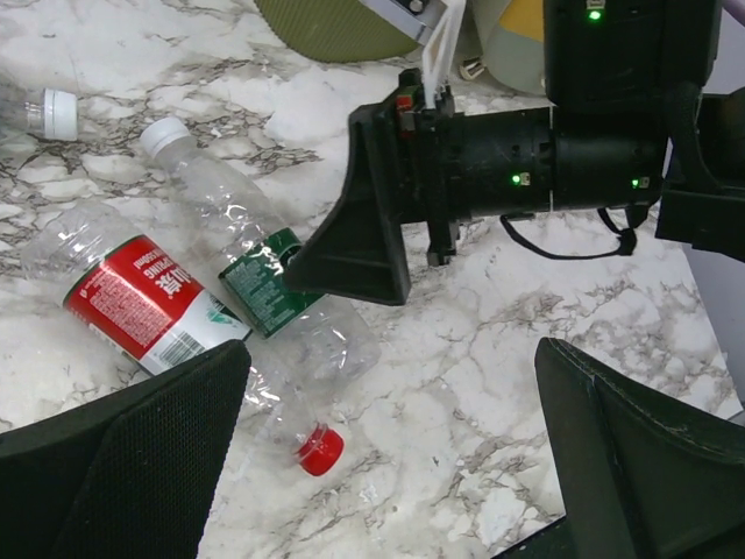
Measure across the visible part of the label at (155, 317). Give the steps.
Actual span ≈ 5.8 cm
Edges: (125, 352), (191, 276)
Apparent span = √((191 - 125)² + (352 - 276)²) = 101 px
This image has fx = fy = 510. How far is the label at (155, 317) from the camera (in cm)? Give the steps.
Depth = focal length × actual span / apparent span = 510 × 5.8 / 101 = 29.3 cm
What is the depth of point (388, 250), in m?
0.256
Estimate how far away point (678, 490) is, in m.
0.074
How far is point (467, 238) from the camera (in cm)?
52.5
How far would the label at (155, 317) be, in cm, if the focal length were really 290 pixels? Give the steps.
Depth = focal length × actual span / apparent span = 290 × 5.8 / 101 = 16.7 cm
